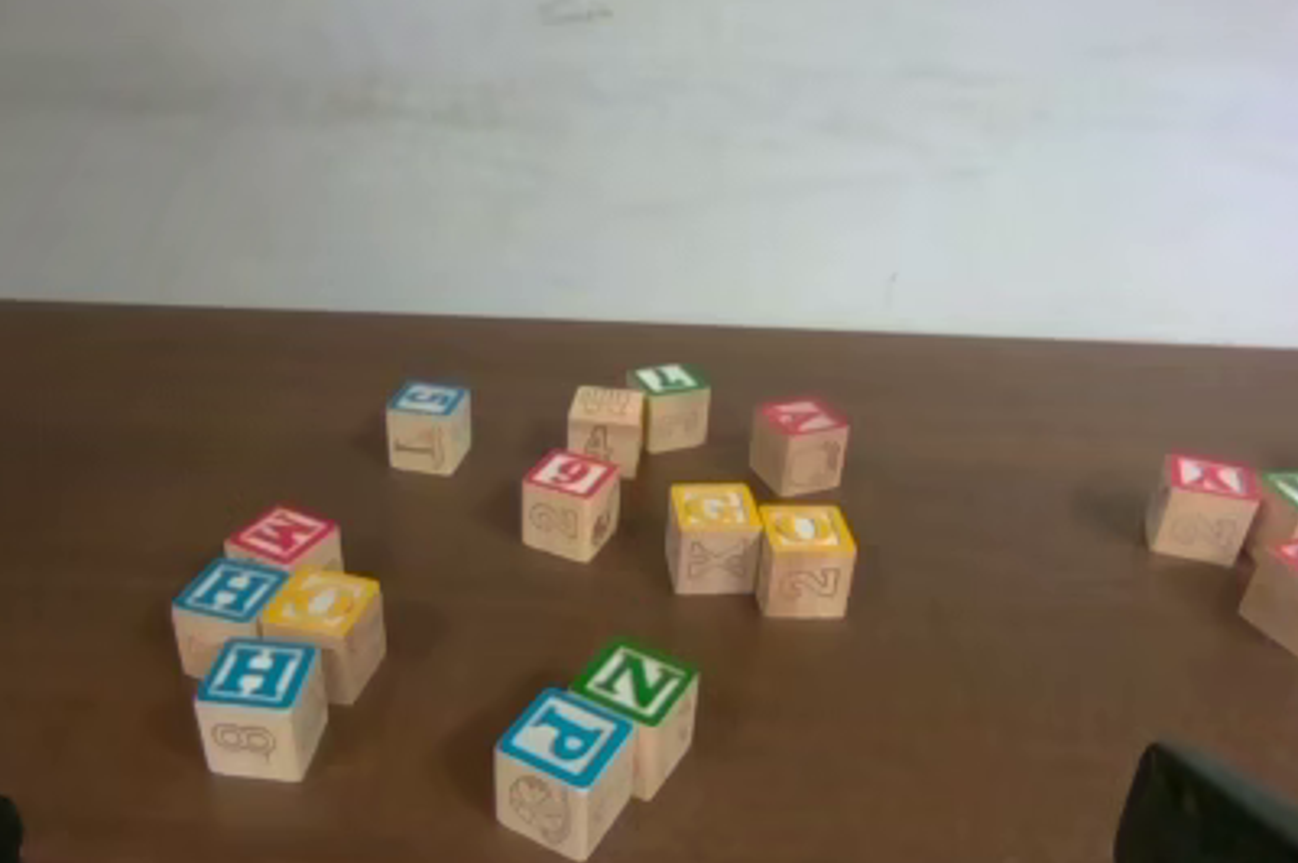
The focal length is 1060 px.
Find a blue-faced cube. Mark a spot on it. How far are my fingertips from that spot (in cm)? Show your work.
Where the fingertips would meet: at (527, 829), depth ≈ 9.5 cm
Blue-faced cube: at (264, 682), depth ≈ 31.1 cm
Forward = object depth - fingertip depth = 31.1 - 9.5 = 21.6 cm
Right of the fingertips ≈ -8.0 cm
Down from the fingertips ≈ 3.3 cm
Distance = √(forward² + right² + down²) = √(21.6² + (-8.0)² + 3.3²) = 23.3 cm
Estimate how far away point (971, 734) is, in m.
0.336
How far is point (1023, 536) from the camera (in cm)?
43.2
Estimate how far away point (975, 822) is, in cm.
30.7
